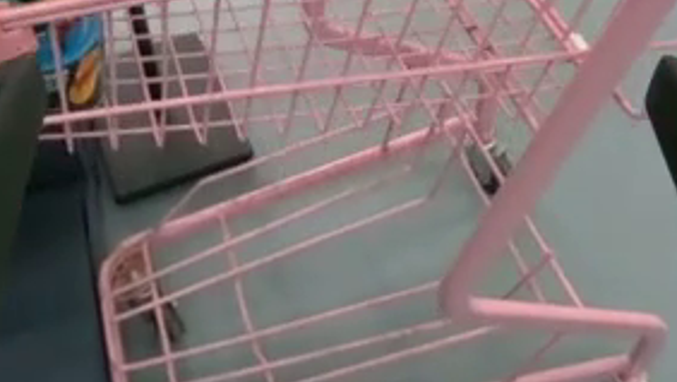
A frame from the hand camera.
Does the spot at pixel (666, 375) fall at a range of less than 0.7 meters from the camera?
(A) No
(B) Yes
A
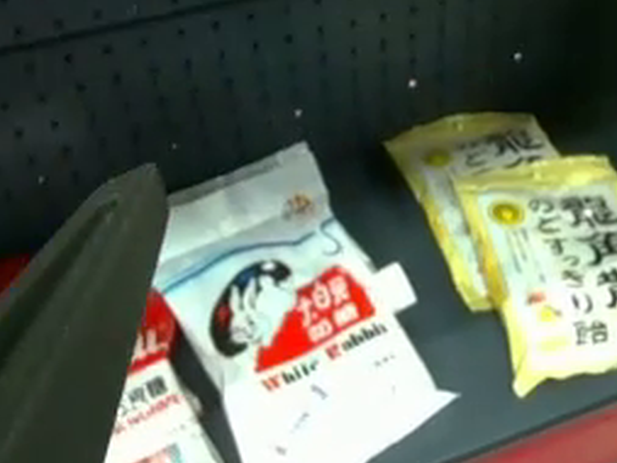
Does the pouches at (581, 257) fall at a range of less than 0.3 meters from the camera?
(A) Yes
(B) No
B
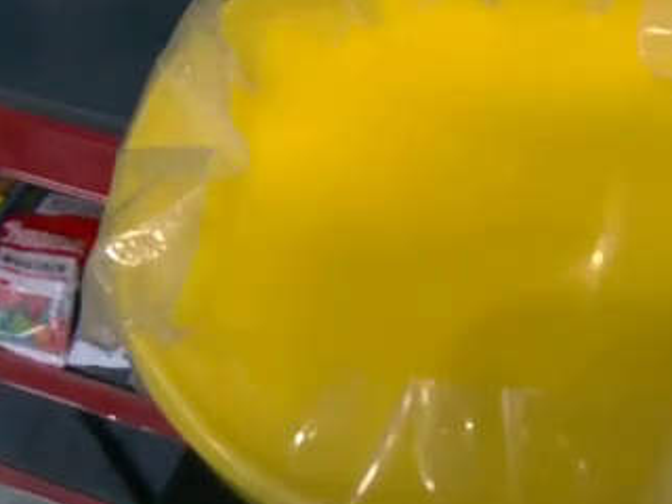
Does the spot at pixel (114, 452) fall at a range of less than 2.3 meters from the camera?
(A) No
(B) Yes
B
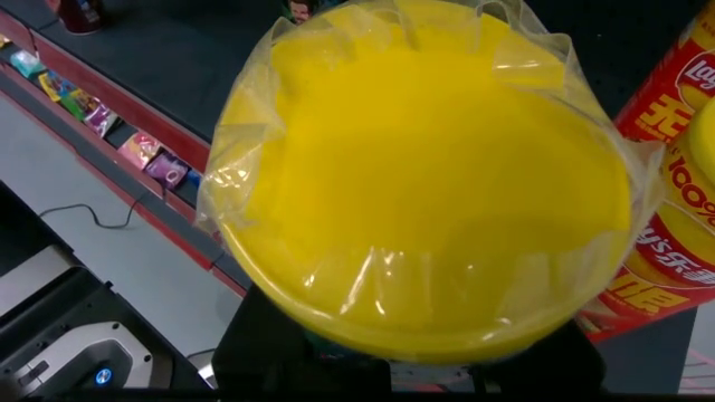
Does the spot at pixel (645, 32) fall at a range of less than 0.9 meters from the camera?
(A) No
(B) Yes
B
